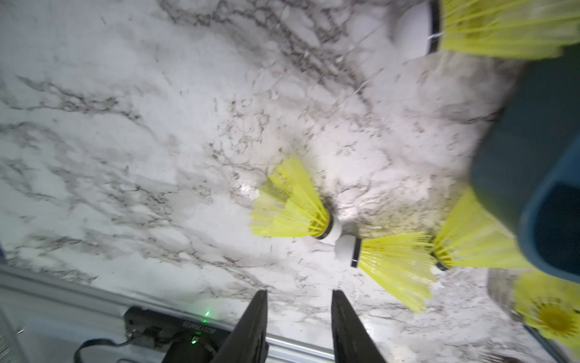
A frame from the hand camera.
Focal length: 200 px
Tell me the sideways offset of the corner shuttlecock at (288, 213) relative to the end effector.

Lining my fingers up with the corner shuttlecock at (288, 213) takes a sideways move of 0.5 cm left.

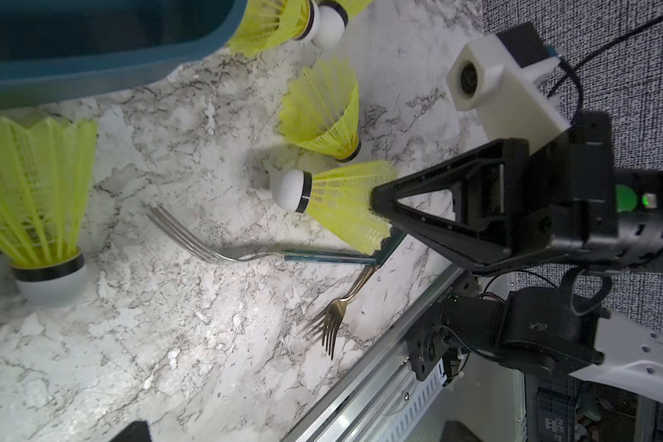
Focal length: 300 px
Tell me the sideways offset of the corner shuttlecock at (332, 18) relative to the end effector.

Lining my fingers up with the corner shuttlecock at (332, 18) takes a sideways move of 3.3 cm right.

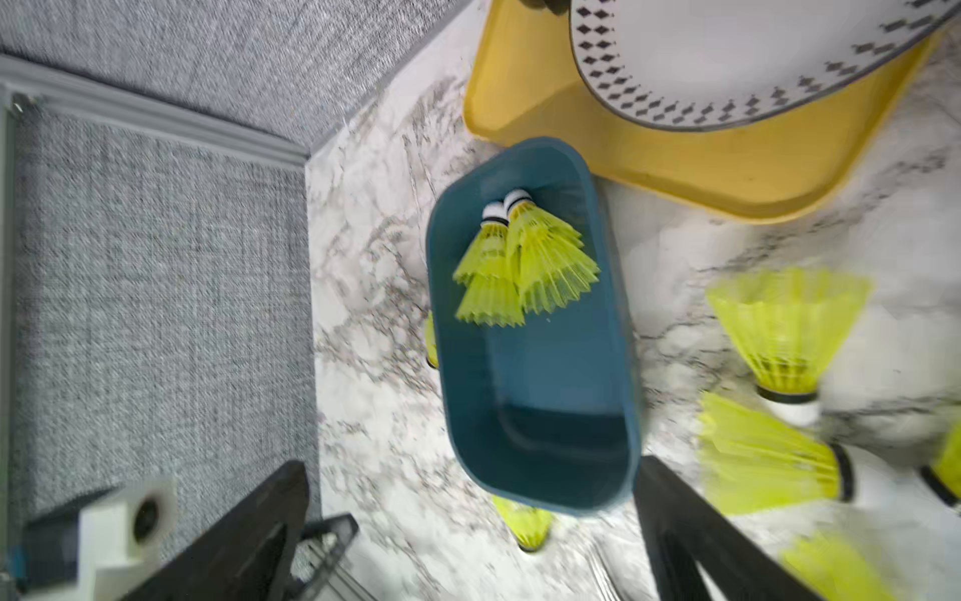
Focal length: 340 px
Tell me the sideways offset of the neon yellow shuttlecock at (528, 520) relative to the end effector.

Lining my fingers up with the neon yellow shuttlecock at (528, 520) takes a sideways move of 4.9 cm right.

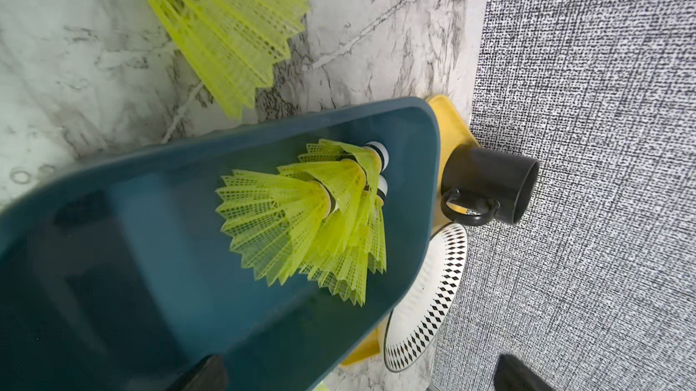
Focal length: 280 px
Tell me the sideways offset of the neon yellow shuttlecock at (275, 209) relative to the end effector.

Lining my fingers up with the neon yellow shuttlecock at (275, 209) takes a sideways move of 4.3 cm left.

